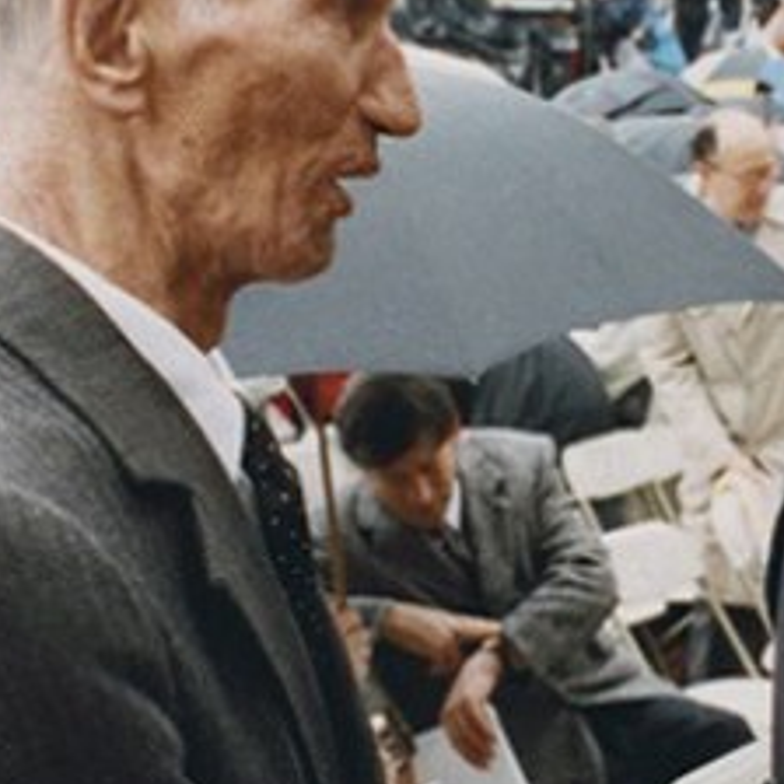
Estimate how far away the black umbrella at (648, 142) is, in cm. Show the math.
Edge pixels: (606, 128), (700, 128)
Real size ≈ 37.2 cm
Apparent size = 700 − 606 = 94 px
Focal length ≈ 2130 px
Distance = focal length × real size / apparent size = 2130 × 37.2 / 94 = 842.9 cm
